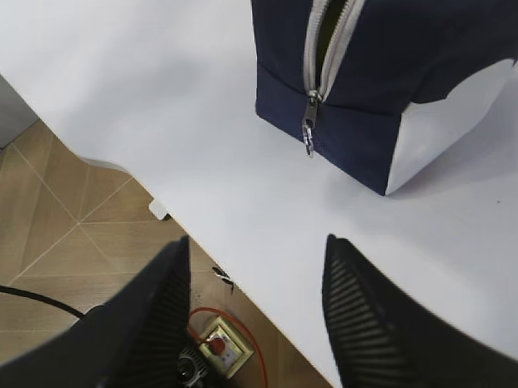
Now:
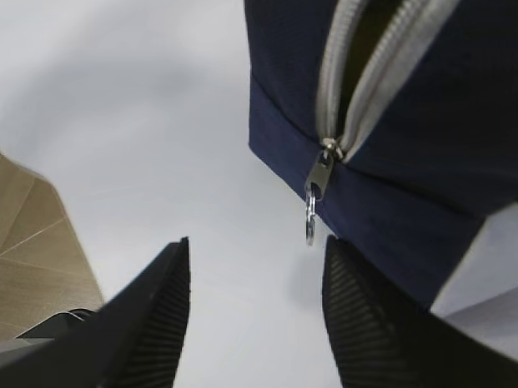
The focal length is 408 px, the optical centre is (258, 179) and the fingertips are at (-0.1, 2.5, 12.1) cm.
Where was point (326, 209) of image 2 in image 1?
[317, 137]
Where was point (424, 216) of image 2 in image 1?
[372, 123]
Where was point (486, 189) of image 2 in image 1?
[396, 96]
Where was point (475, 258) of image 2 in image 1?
[402, 144]
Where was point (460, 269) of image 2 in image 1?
[396, 153]
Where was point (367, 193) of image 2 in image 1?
[340, 118]
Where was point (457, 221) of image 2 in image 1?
[389, 121]
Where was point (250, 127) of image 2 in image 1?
[257, 99]
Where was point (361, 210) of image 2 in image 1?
[339, 129]
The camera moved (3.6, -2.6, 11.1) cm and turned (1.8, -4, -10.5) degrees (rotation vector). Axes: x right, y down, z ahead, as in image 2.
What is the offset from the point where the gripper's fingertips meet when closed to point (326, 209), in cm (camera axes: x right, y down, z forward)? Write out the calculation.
In image 1: (317, 137)
Lens distortion: small
With the camera's turn undone = (317, 137) rotated by (-1.8, 4, 10.5) degrees = (352, 164)
Parallax in y = 164 − 209 = -45 px
Pixels from centre = 164 − 179 = -15 px
Depth = (focal length × move down − pixels from centre × move ahead) / parallax = (408 × (-2.6) − (-15) × 11.1) / (-45) = (-1060.8 − (-166.5)) / (-45) = -894.3 / (-45) = 19.9 cm
Right of the camera = (x − centre x) × depth / focal length = (326 − 258) × 19.9 / 408 = 3.3 cm
Down from the camera = (y − centre y) × depth / focal length = (209 − 179) × 19.9 / 408 = 1.5 cm
From the fingertips = (right, down, depth) − fingertips = (3.3, 1.5, 19.9) − (-0.1, 2.5, 12.1) = (3.4, -1.0, 7.8) cm
Between the fingers? no
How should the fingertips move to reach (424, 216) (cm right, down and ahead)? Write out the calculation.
In image 1: (372, 123)
Lens distortion: small
With the camera's turn undone = (372, 123) rotated by (-1.8, 4, 10.5) degrees = (410, 160)
Parallax in y = 160 − 216 = -56 px
Pixels from centre = 160 − 179 = -19 px
Depth = (focal length × move down − pixels from centre × move ahead) / parallax = (408 × (-2.6) − (-19) × 11.1) / (-56) = (-1060.8 − (-210.9)) / (-56) = -849.9 / (-56) = 15.2 cm
Right of the camera = (x − centre x) × depth / focal length = (424 − 258) × 15.2 / 408 = 6.2 cm
Down from the camera = (y − centre y) × depth / focal length = (216 − 179) × 15.2 / 408 = 1.4 cm
From the fingertips = (right, down, depth) − fingertips = (6.2, 1.4, 15.2) − (-0.1, 2.5, 12.1) = (6.3, -1.1, 3.1) cm
Between the fingers? no
